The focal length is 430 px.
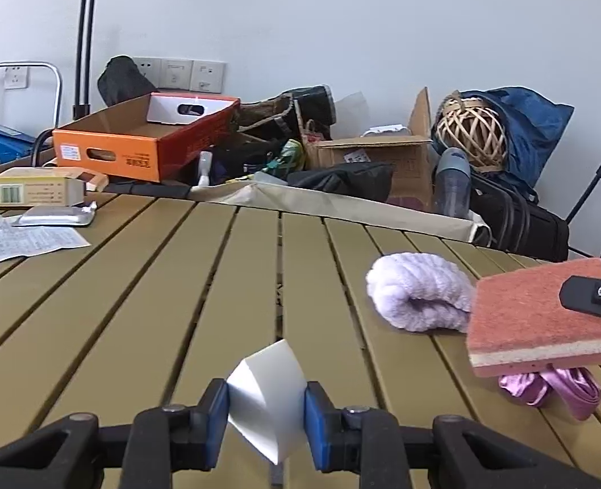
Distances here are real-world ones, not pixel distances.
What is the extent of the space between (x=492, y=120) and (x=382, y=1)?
1.445 ft

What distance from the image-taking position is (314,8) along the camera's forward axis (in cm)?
103.0

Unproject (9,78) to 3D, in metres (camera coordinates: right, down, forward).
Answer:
(-0.869, -0.539, 1.006)

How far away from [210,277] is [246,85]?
33.82 inches

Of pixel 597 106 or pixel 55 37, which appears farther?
pixel 597 106

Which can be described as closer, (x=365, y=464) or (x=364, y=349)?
(x=365, y=464)

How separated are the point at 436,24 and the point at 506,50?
0.766 ft

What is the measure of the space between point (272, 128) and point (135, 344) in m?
0.800

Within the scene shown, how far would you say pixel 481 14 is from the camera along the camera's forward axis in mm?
1040

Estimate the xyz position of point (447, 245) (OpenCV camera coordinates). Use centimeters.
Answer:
(21.8, -0.2, 60.3)

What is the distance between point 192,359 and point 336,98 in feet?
3.259

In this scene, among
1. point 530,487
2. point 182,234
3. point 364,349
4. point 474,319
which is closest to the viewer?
point 530,487

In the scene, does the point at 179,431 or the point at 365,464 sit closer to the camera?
the point at 365,464

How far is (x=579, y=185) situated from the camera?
1.185 m

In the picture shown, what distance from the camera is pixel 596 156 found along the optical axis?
1.161 metres

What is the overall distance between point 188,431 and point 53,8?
1.341 meters

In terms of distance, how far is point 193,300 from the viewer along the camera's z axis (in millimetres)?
319

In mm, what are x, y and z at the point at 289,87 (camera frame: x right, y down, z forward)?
(-25, -425, 1096)

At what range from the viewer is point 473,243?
26.81 inches

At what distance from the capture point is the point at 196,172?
74.3 centimetres

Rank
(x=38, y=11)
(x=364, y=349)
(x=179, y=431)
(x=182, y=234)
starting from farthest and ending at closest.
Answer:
(x=38, y=11)
(x=182, y=234)
(x=364, y=349)
(x=179, y=431)

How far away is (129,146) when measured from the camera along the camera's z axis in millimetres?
617

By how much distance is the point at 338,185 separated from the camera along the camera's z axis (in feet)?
2.131
